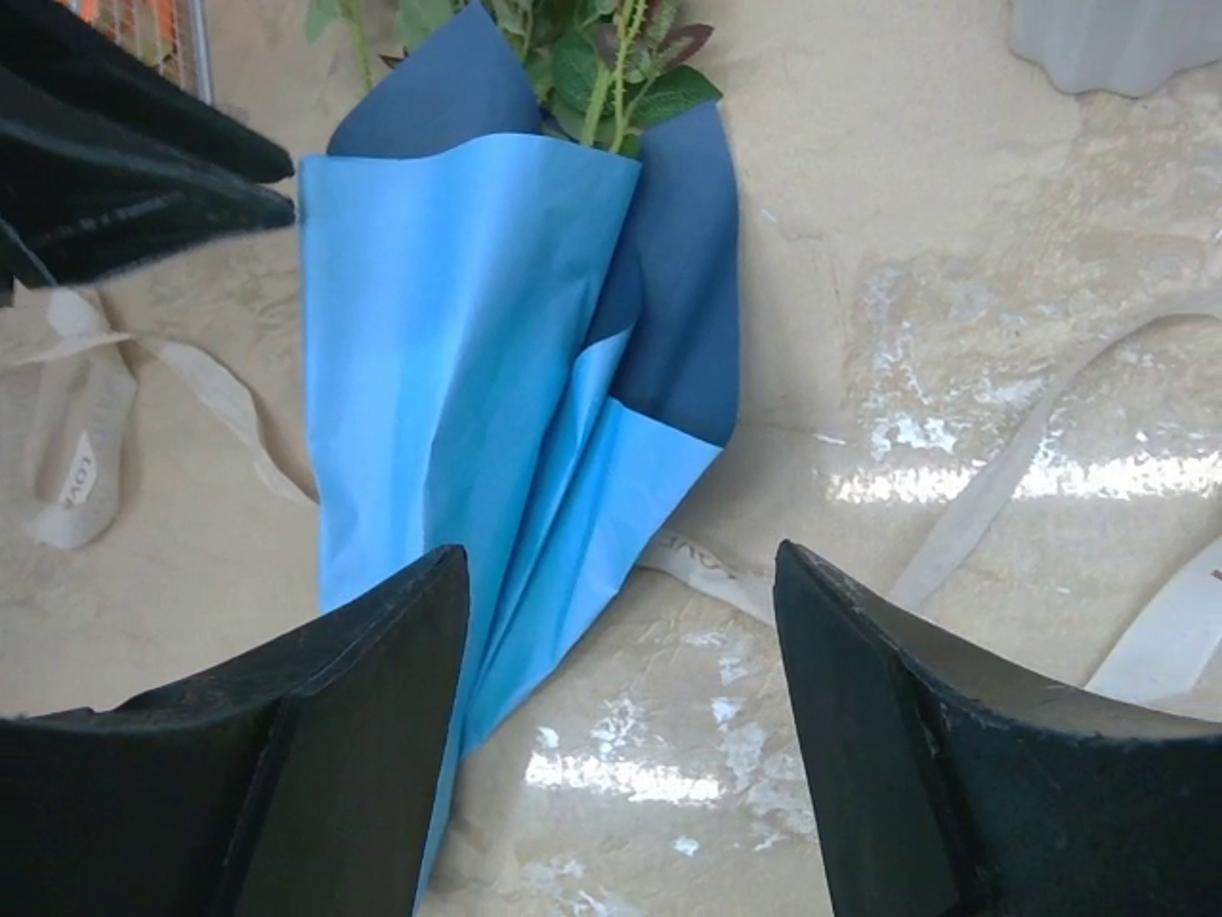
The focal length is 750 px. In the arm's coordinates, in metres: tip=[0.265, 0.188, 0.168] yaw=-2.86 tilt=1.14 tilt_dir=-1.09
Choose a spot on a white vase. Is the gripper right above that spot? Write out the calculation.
White vase: pixel (1117, 46)
Spot straight below the gripper: (785, 600)
Offset right in the image ≈ 0.127 m
Offset up in the image ≈ 0.176 m
Image right, in the arm's axes = (cos(yaw), sin(yaw)) = (cos(-2.86), sin(-2.86)) = (-0.961, -0.278)
Image up, in the arm's axes = (-sin(yaw), cos(yaw)) = (0.278, -0.961)
Move = offset right × image right + offset up × image up = 0.127 × (-0.961, -0.278) + 0.176 × (0.278, -0.961) = (-0.073, -0.204) m
New position = tip + move = (0.265, 0.188) + (-0.073, -0.204) = (0.192, -0.016) m
Distance to move = √((-0.073)² + (-0.204)²) = 0.217 m
Lined up (within 0.02 m)? 0.217 ≥ 0.02, so no
